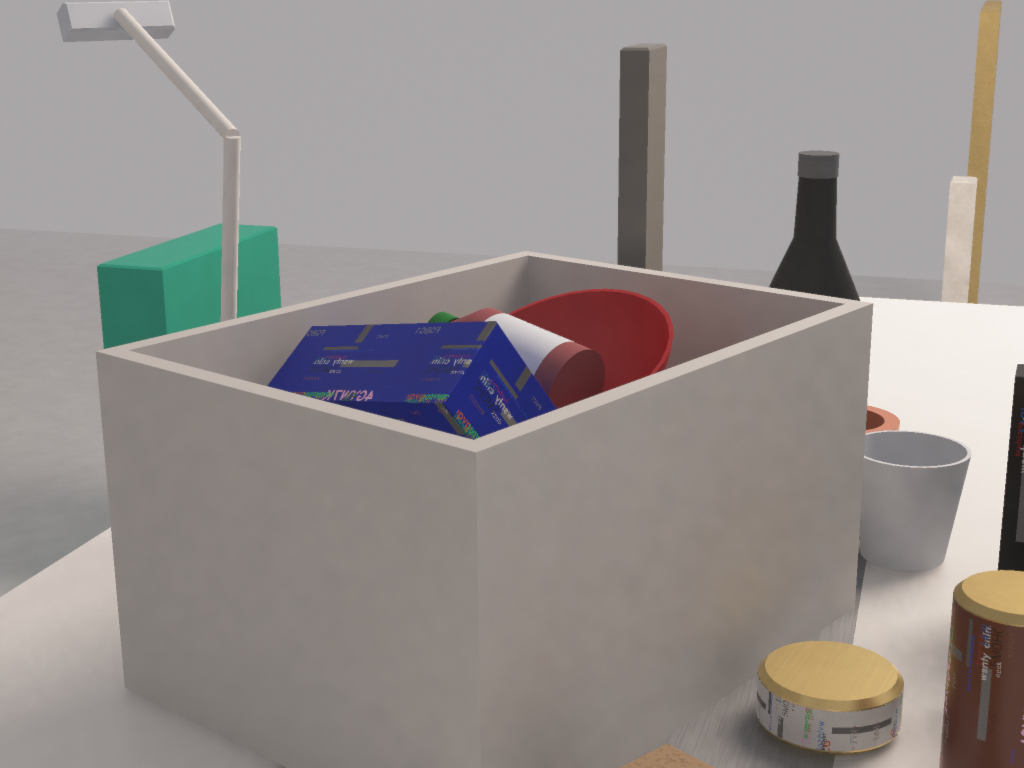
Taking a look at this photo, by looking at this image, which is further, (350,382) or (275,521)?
(350,382)

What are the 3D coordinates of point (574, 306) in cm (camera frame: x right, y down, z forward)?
(4.4, -5.5, 104.9)

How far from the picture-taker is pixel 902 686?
2.842ft

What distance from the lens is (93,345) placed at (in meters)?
4.500

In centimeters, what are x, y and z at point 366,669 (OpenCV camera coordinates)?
(-7.6, 15.0, 77.9)

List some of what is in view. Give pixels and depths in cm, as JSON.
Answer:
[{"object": "cup", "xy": [910, 497], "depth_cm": 108.3}]

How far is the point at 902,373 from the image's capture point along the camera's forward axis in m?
1.642

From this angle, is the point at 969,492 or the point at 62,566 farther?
the point at 969,492

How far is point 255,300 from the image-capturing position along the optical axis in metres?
2.810

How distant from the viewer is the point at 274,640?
0.826 meters

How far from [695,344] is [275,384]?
1.031 ft

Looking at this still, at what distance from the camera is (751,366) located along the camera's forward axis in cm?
87.6

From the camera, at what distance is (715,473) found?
866 millimetres

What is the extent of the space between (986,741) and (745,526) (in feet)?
0.642

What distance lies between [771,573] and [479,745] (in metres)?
0.280

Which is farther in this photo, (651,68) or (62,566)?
(651,68)

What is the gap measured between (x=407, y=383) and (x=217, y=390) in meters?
0.110

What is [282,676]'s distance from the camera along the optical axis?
2.717 feet
